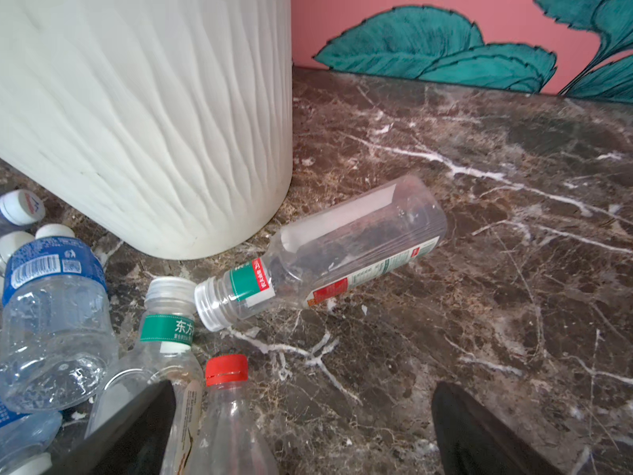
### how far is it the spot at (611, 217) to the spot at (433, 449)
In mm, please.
284 millimeters.

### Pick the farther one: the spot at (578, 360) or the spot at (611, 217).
The spot at (611, 217).

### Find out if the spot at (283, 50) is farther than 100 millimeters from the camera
Yes.

